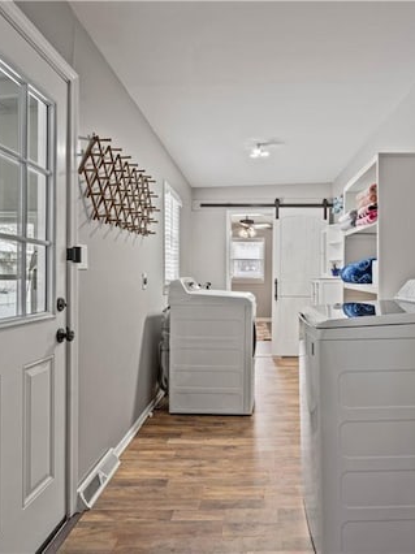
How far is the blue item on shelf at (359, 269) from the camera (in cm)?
293.4
